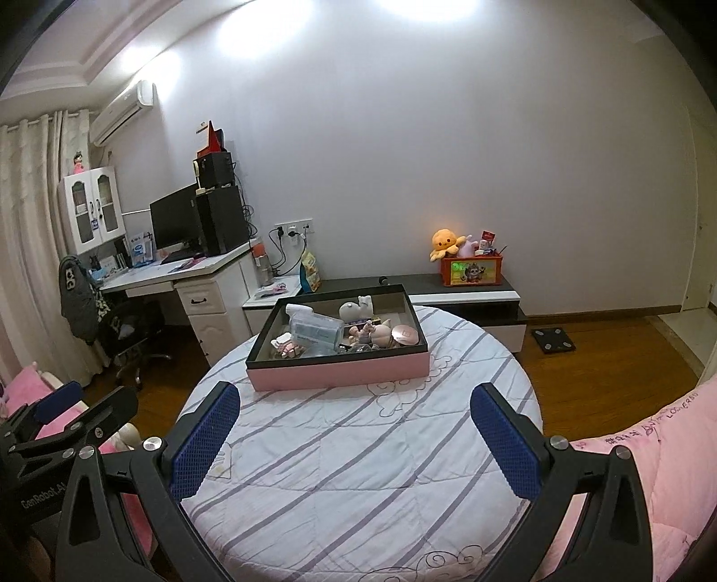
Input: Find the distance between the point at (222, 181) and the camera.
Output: From the lens, the point at (222, 181) is about 1.32 metres away.
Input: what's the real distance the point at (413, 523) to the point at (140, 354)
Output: The distance from the point at (413, 523) to the point at (140, 354) is 2.27 metres.
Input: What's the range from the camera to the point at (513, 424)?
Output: Measured from the camera, the point at (513, 424) is 0.08 metres away.
